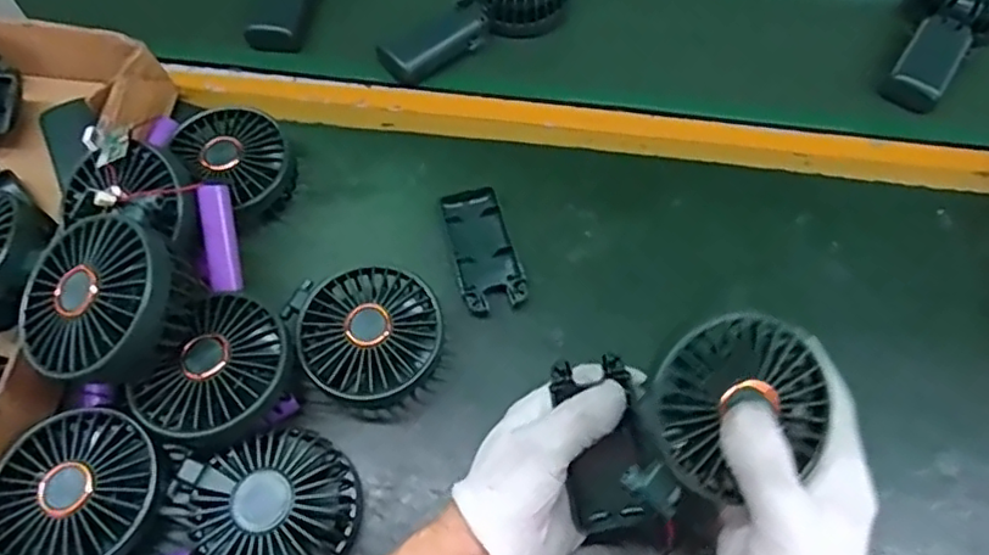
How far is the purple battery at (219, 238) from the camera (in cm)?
42.0
